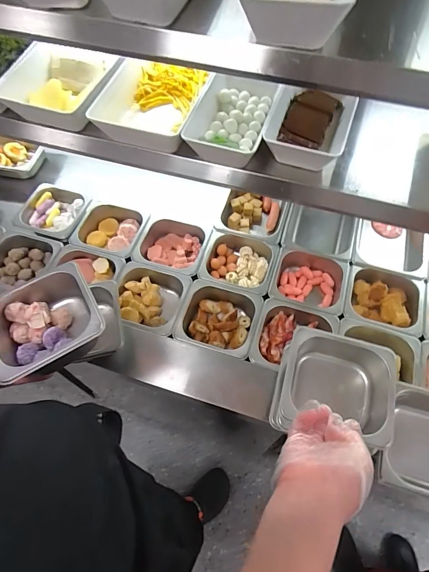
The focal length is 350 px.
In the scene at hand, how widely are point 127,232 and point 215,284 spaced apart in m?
0.299

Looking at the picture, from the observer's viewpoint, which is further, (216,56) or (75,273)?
(75,273)

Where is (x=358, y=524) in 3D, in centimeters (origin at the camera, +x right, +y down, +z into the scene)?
(51.3, 84.8, 123.7)

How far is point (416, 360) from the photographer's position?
75.0 cm

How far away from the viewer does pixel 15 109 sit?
768 mm

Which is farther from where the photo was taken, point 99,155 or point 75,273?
point 99,155

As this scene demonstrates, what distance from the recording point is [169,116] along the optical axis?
816 millimetres

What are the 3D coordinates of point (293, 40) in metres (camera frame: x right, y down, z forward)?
(0.112, -0.347, 0.509)

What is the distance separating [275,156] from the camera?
69.0 centimetres

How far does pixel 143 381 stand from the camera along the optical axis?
28.87 inches

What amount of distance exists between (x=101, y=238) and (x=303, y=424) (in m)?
0.756

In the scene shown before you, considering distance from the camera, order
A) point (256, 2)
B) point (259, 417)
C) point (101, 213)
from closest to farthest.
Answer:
1. point (256, 2)
2. point (259, 417)
3. point (101, 213)

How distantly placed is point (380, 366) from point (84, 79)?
87.8cm

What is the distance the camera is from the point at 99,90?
0.777m

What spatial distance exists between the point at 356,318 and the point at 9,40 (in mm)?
1078

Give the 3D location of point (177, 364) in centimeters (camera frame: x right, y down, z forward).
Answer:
(-7.8, 16.6, 74.7)

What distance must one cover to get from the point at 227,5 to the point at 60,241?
25.63 inches

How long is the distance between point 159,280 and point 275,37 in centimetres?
55.0

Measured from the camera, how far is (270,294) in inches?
32.95

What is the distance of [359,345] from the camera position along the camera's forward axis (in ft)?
1.940

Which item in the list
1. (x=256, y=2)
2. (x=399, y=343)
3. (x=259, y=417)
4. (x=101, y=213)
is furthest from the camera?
(x=101, y=213)

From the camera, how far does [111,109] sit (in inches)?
31.34
